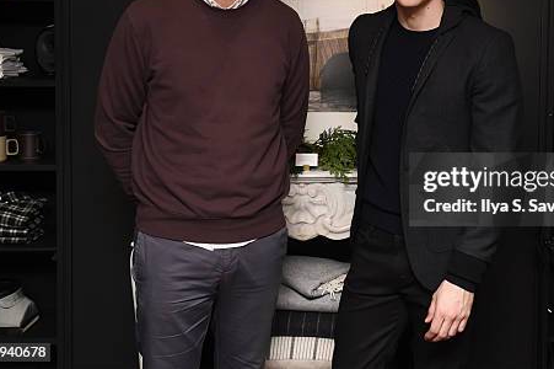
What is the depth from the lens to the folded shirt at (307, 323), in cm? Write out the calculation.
Edge pixels: (273, 323), (335, 325)
Real size parallel to the image plane ≈ 23.4 cm
Size in pixels = √((335 − 273)² + (325 − 323)²) = 62 px
Focal length ≈ 790 px
Depth = focal length × real size ÷ size in pixels = 790 × 23.4 ÷ 62 = 298.2 cm
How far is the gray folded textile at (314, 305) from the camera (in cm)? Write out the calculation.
Edge pixels: (278, 296), (338, 305)
Real size parallel to the image plane ≈ 23.1 cm
Size in pixels = √((338 − 278)² + (305 − 296)²) = 61 px
Depth = focal length × real size ÷ size in pixels = 790 × 23.1 ÷ 61 = 299.2 cm
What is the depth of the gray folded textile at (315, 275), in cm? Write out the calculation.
Edge pixels: (282, 273), (344, 281)
Real size parallel to the image plane ≈ 23.8 cm
Size in pixels = √((344 − 282)² + (281 − 273)²) = 63 px
Depth = focal length × real size ÷ size in pixels = 790 × 23.8 ÷ 63 = 298.4 cm
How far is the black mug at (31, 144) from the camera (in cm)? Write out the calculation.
Edge pixels: (30, 130), (30, 161)
Real size parallel to the image plane ≈ 12.2 cm
Size in pixels = 161 − 130 = 31 px
Depth = focal length × real size ÷ size in pixels = 790 × 12.2 ÷ 31 = 310.9 cm
